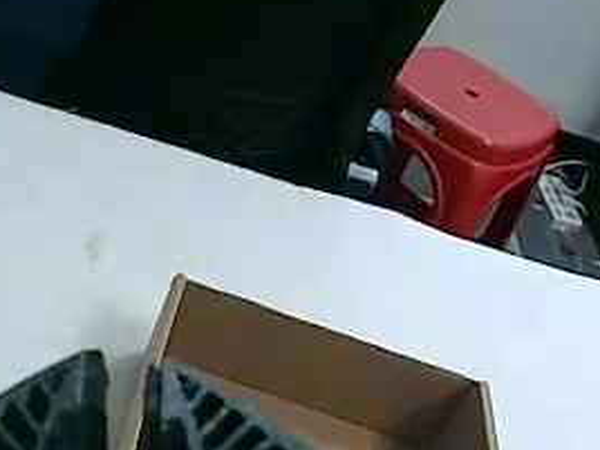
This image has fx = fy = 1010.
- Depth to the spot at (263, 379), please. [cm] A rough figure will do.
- About 54 cm
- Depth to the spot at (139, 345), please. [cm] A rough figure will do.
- About 54 cm
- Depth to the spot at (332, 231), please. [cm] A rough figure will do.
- About 69 cm
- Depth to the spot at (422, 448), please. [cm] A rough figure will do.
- About 56 cm
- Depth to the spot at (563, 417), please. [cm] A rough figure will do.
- About 66 cm
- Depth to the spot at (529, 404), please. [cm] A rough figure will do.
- About 65 cm
